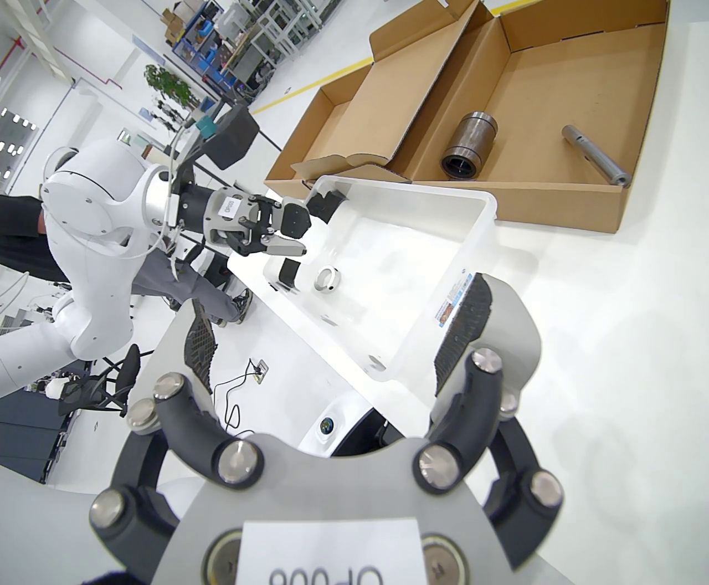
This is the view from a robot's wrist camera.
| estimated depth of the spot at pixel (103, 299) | 351 mm |
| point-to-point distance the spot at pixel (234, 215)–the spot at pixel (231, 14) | 6030 mm |
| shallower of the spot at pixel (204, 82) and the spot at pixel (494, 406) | the spot at pixel (494, 406) |
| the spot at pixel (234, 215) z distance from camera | 309 mm |
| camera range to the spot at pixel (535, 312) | 256 mm |
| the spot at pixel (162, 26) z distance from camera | 4418 mm |
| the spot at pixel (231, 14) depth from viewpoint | 4106 mm |
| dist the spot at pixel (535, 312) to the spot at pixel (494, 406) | 243 mm |
